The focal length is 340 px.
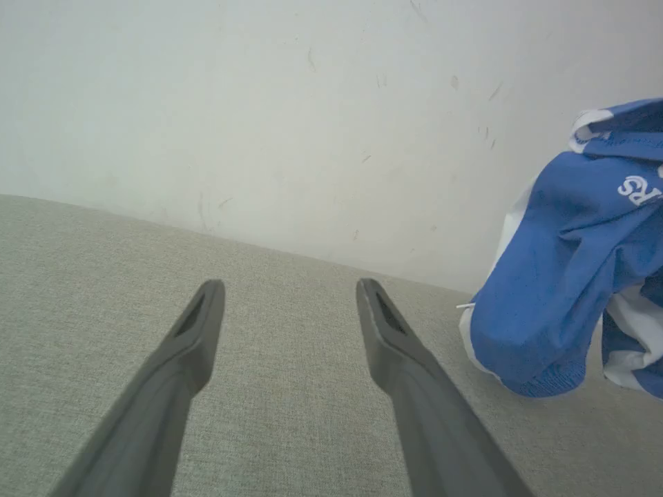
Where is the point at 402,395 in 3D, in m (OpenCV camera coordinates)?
(0.015, 0.031, 0.075)

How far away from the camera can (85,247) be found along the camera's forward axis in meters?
0.314

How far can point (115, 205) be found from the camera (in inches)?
20.90

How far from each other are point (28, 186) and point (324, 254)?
1.632ft

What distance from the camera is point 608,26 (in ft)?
1.559

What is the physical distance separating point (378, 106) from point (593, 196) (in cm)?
34.4

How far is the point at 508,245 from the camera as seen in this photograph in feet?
0.826

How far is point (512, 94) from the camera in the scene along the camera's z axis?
19.90 inches

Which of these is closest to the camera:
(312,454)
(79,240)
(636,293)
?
(312,454)

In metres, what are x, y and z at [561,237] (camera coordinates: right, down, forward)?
(0.147, -0.007, 0.231)

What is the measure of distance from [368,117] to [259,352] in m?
0.379

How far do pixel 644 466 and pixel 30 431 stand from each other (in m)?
0.439

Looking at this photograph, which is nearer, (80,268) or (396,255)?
(80,268)

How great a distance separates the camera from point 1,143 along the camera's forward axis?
18.25 inches

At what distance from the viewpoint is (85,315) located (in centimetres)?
23.8

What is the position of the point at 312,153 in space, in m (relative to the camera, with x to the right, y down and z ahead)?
(-0.030, -0.144, 0.520)

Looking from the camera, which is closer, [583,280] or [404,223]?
[583,280]

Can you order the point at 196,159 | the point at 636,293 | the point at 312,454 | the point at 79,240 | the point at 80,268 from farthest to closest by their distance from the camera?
the point at 196,159 > the point at 79,240 > the point at 80,268 > the point at 636,293 > the point at 312,454

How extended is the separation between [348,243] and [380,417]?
38.1 cm

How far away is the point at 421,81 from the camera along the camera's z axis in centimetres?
48.5

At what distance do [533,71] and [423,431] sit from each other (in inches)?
22.81

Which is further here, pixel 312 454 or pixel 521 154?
pixel 521 154

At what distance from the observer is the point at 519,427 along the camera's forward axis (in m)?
0.278
